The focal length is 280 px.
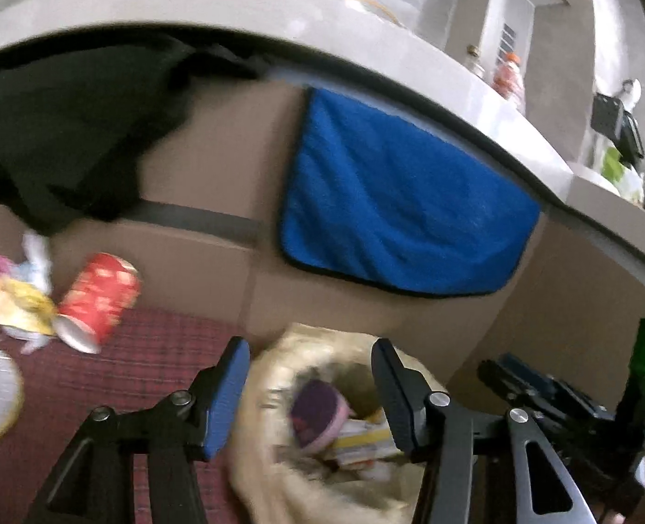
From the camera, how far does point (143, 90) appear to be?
0.456ft

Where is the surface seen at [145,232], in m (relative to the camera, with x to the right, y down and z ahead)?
(-0.169, -0.029, 0.234)

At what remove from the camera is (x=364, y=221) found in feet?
0.856

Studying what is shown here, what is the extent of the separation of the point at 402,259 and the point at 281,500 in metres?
0.253

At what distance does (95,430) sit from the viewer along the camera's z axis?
0.050 metres

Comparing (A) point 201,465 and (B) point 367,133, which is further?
(B) point 367,133

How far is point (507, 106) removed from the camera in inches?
8.77

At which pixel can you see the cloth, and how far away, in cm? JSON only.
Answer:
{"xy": [146, 363], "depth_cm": 21.0}

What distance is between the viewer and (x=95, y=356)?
0.188 meters

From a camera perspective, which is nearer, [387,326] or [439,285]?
[439,285]

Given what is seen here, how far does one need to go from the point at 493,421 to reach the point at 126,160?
0.260m

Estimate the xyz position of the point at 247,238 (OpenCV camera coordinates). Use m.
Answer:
(-0.071, -0.022, 0.264)

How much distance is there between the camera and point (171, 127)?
172mm

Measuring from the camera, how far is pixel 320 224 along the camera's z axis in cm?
25.3

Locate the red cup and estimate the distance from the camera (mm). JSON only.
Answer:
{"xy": [97, 301], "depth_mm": 188}

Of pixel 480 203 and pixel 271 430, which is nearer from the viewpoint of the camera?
pixel 271 430

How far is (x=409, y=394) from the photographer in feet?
0.264

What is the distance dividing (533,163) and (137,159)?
16.43 inches

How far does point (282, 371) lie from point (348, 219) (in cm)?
14.8
